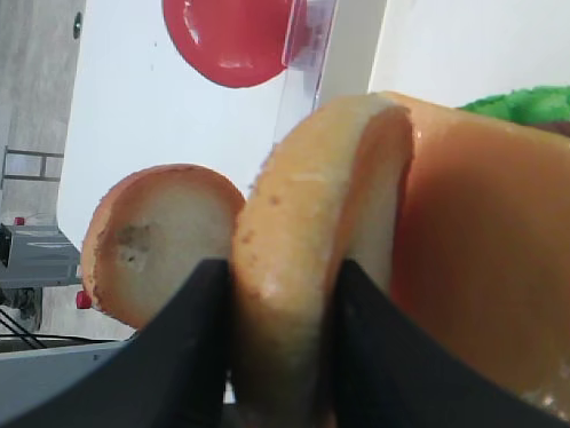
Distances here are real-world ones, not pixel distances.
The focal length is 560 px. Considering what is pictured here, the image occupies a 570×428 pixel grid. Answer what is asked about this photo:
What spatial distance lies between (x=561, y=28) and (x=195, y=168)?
183 mm

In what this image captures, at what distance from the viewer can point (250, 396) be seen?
109 mm

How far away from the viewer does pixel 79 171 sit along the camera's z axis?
0.604 m

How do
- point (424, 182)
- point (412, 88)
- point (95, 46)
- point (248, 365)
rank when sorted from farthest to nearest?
point (95, 46) → point (412, 88) → point (424, 182) → point (248, 365)

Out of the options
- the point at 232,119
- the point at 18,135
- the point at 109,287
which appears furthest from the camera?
the point at 18,135

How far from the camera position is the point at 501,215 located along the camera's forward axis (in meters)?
0.151

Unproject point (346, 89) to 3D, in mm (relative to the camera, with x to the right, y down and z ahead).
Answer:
(29, -60, 266)

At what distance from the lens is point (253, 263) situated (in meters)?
0.104

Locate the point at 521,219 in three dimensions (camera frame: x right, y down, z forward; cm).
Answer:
(6.1, 0.1, 14.7)

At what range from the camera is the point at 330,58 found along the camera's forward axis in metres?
0.260

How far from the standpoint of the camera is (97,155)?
1.854ft

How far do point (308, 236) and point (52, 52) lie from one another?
147.16 inches

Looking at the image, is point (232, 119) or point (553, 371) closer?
point (553, 371)

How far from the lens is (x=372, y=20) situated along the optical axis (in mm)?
262

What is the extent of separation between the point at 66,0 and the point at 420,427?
3664 mm

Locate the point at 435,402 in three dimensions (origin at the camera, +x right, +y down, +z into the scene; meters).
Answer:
(0.018, 0.022, 0.069)

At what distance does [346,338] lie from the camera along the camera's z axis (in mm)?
98

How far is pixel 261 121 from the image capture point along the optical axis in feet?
1.142

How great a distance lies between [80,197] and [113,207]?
0.345m

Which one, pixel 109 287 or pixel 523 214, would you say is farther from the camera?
pixel 109 287

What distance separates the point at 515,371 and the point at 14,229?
3.782 ft

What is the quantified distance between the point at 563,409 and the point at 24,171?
302.4 cm

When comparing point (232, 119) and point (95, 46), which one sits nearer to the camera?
point (232, 119)
